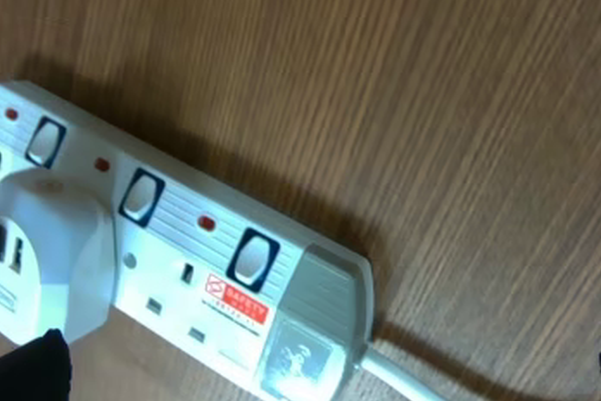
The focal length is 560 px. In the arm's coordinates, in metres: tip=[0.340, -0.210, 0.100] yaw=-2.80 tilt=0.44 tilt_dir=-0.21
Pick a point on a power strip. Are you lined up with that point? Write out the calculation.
Power strip: pixel (239, 284)
Spot straight below the gripper: (460, 200)
Gap right in the picture ≈ -0.076 m
Gap up in the picture ≈ -0.035 m
Picture right, in the arm's axes = (cos(yaw), sin(yaw)) = (cos(-2.80), sin(-2.80)) = (-0.942, -0.335)
Picture up, in the arm's axes = (-sin(yaw), cos(yaw)) = (0.335, -0.942)
Move = gap right × picture right + gap up × picture up = -0.076 × (-0.942, -0.335) + (-0.035) × (0.335, -0.942) = (0.060, 0.058) m
Target = tip + move = (0.340, -0.210) + (0.060, 0.058) = (0.400, -0.152) m
Length of the move = √(0.060² + 0.058²) = 0.083 m
Lined up (within 0.02 m)? 0.083 ≥ 0.02, so no
